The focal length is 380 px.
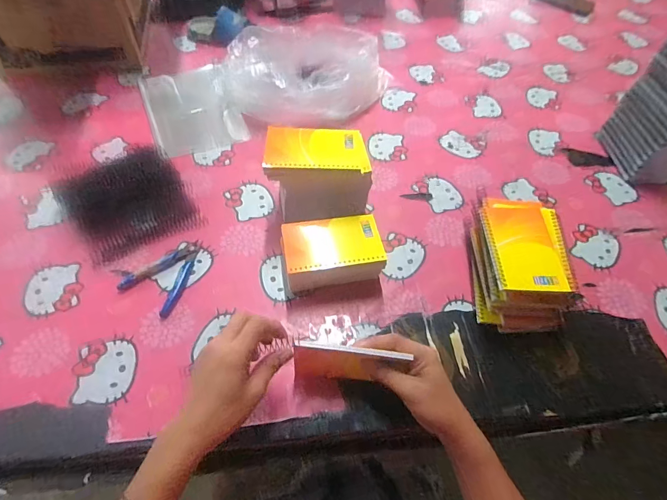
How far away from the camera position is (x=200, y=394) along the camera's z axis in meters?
0.358

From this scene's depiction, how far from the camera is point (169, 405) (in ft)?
1.506

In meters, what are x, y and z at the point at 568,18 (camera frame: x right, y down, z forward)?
(0.668, -0.658, 1.092)

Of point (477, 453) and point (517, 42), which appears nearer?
point (477, 453)

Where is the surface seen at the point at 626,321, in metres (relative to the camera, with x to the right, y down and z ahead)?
(0.415, 0.101, 0.544)

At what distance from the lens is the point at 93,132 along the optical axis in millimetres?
736

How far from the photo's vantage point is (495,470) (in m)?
0.397

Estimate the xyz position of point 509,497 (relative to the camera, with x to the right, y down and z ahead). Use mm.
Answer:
(178, 250, 388)

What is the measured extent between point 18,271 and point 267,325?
41.6 cm

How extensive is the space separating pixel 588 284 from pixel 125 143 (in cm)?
82.7

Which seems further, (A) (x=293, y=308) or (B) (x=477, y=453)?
(A) (x=293, y=308)

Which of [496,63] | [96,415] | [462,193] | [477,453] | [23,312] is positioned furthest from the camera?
[496,63]

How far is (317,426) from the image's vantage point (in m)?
0.452

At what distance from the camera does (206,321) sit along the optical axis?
521 millimetres

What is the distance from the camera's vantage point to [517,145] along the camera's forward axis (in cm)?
76.1

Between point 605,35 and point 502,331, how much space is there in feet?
3.196

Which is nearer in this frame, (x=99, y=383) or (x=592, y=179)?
(x=99, y=383)

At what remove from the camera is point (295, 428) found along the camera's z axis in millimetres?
447

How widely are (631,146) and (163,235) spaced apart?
2.759 feet

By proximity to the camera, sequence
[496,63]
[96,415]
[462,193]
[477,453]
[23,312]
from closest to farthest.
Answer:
[477,453]
[96,415]
[23,312]
[462,193]
[496,63]

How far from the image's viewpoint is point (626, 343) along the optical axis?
0.522m

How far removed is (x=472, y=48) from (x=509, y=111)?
0.853 feet

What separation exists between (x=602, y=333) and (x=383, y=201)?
0.372 m
